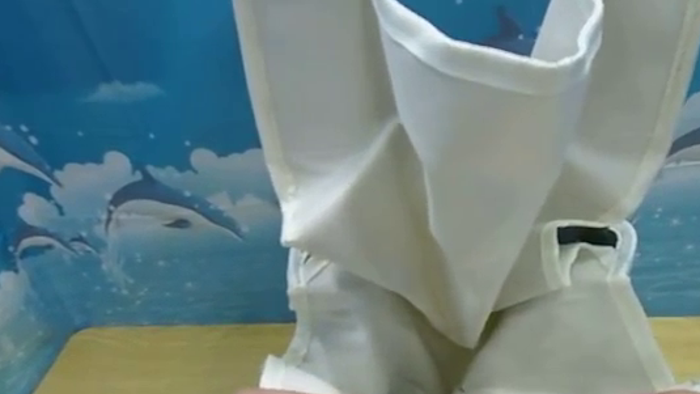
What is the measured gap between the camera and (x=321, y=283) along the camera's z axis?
337 millimetres

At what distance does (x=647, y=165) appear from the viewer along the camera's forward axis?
0.30m

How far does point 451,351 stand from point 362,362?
0.278 feet

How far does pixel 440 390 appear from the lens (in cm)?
40.2

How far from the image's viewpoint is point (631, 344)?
1.051 ft

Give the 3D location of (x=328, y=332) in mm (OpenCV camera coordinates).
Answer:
(-13, 89, 363)

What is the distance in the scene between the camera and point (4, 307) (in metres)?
0.67

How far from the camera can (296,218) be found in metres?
0.31

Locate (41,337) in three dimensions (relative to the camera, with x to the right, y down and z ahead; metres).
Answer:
(-0.367, 0.187, 0.750)

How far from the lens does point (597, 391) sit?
33.8cm

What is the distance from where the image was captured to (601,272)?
1.032 ft

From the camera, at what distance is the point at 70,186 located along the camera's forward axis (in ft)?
2.33

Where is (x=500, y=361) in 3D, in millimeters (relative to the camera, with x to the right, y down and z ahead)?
(90, 109, 357)
